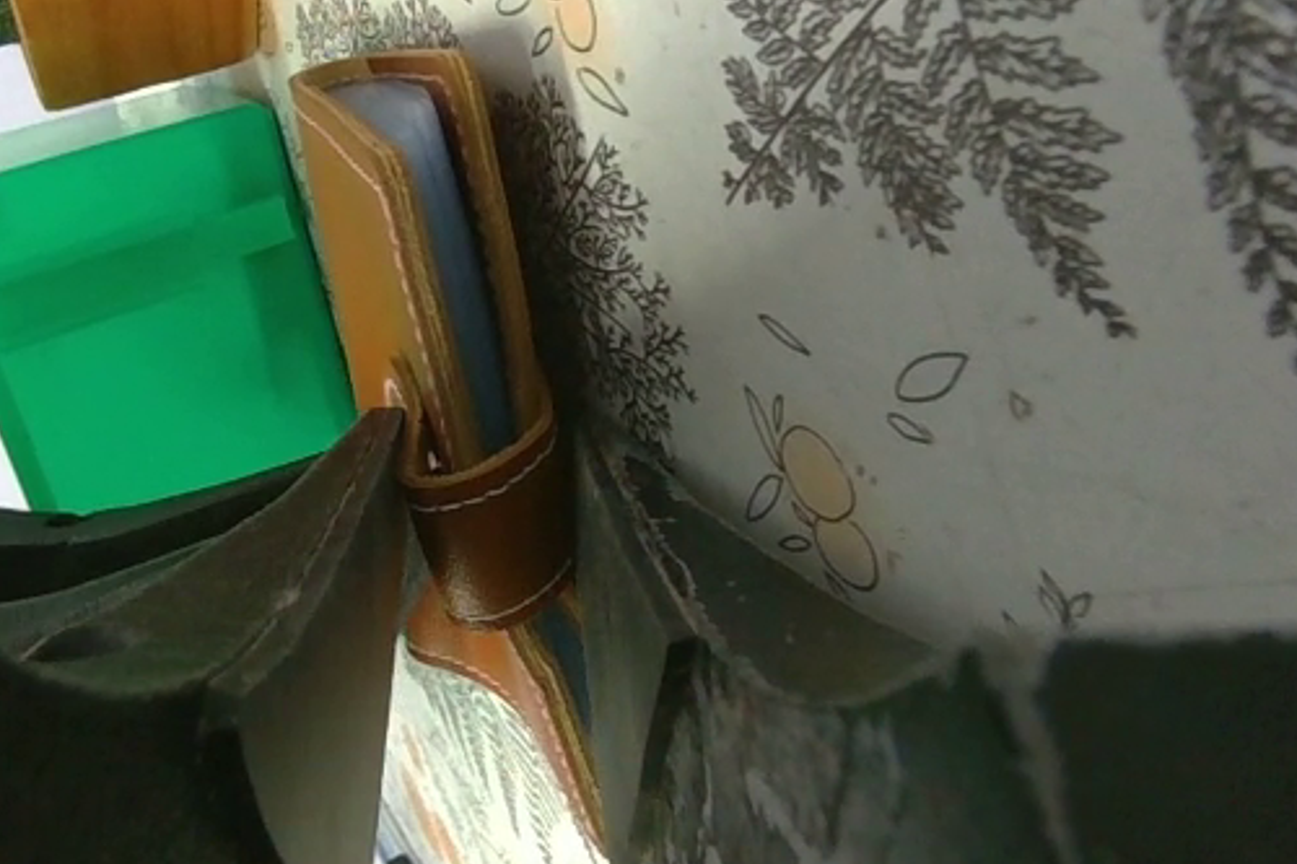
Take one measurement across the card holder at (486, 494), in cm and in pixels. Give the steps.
True size: about 7.7 cm
Edges: (377, 55), (501, 625)
Size in the image = sqrt((501 - 377)^2 + (625 - 55)^2) = 583 px
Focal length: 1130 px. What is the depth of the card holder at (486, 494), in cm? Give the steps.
Depth = focal length * true size / size in the image = 1130 * 7.7 / 583 = 14.9 cm
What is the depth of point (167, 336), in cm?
25.1
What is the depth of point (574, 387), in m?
0.15
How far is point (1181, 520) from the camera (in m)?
0.07
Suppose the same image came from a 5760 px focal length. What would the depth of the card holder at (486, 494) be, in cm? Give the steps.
Depth = focal length * true size / size in the image = 5760 * 7.7 / 583 = 76.1 cm
